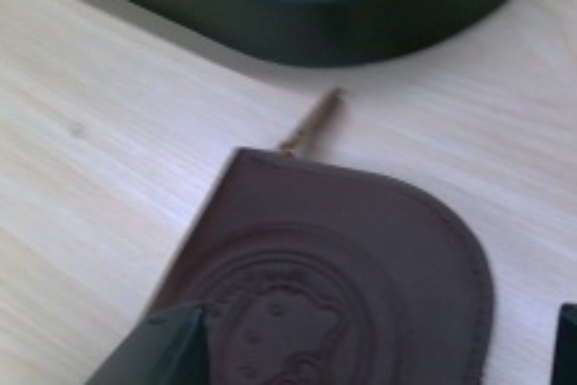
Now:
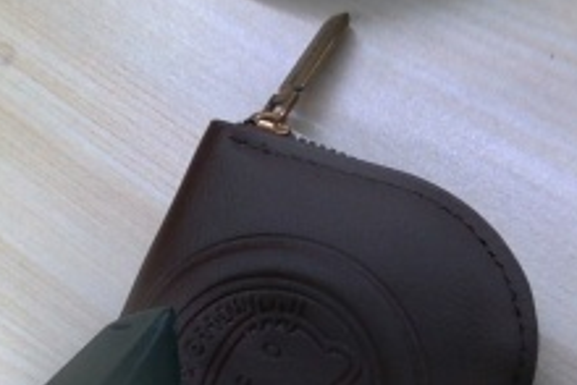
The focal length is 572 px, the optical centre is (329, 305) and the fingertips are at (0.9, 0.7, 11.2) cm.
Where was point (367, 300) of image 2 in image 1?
[356, 268]
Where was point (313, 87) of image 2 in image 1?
[314, 140]
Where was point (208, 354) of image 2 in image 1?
[223, 317]
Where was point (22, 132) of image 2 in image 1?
[82, 184]
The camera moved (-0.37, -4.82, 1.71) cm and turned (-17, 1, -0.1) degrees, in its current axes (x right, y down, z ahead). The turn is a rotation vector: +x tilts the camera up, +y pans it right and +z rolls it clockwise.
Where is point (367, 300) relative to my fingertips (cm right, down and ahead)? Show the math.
In image 1: (356, 268)
Lens distortion: small
With the camera's turn undone = (356, 268) rotated by (17, -1, 0.1) degrees = (348, 89)
Disparity in y = 89 - 300 = -211 px
Pixels from centre = 89 - 305 = -216 px
Depth = (focal length * move down - pixels from centre * move ahead) / disparity = (572 * (-4.82) - (-216) * 1.71) / (-211) = (-2757.04 - (-369.36)) / (-211) = -2387.68 / (-211) = 11.3 cm
Right of the camera = (x - centre x) * depth / focal length = (367 - 329) * 11.3 / 572 = 0.8 cm
Down from the camera = (y - centre y) * depth / focal length = (300 - 305) * 11.3 / 572 = -0.1 cm
Offset = (right, down, depth) - fingertips = (0.8, -0.1, 11.3) - (0.9, 0.7, 11.2) = (-0.1, -0.8, 0.1) cm
Would the fingertips close on that exact spot? yes
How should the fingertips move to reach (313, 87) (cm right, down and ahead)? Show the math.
In image 1: (314, 140)
Lens distortion: small
With the camera's turn undone = (314, 140) rotated by (17, -1, 0.1) degrees = (301, -68)
Disparity in y = -68 - 87 = -155 px
Pixels from centre = -68 - 305 = -373 px
Depth = (focal length * move down - pixels from centre * move ahead) / disparity = (572 * (-4.82) - (-373) * 1.71) / (-155) = (-2757.04 - (-637.83)) / (-155) = -2119.21 / (-155) = 13.7 cm
Right of the camera = (x - centre x) * depth / focal length = (313 - 329) * 13.7 / 572 = -0.4 cm
Down from the camera = (y - centre y) * depth / focal length = (87 - 305) * 13.7 / 572 = -5.2 cm
Offset = (right, down, depth) - fingertips = (-0.4, -5.2, 13.7) - (0.9, 0.7, 11.2) = (-1.3, -5.9, 2.5) cm
Would the fingertips close on that exact spot? no
